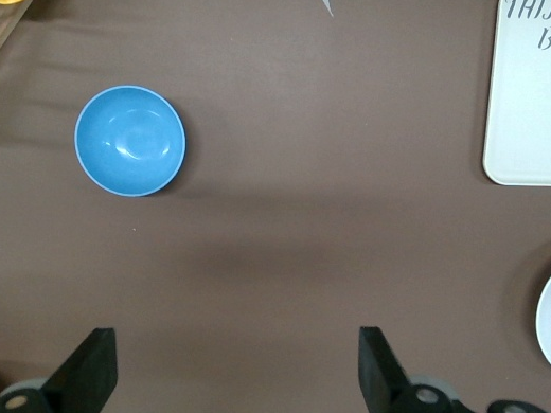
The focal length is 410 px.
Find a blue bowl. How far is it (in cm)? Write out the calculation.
Position in the image: (129, 140)
Endpoints: (74, 140), (185, 140)
Apparent size = 185 − 74 = 111 px
Real size ≈ 13.4 cm
Depth = focal length × real size ÷ apparent size = 410 × 13.4 ÷ 111 = 49.5 cm
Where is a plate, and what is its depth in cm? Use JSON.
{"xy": [550, 324], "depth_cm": 56.3}
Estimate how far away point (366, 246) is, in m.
0.57
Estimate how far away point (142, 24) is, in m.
0.53
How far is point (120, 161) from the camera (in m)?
0.54
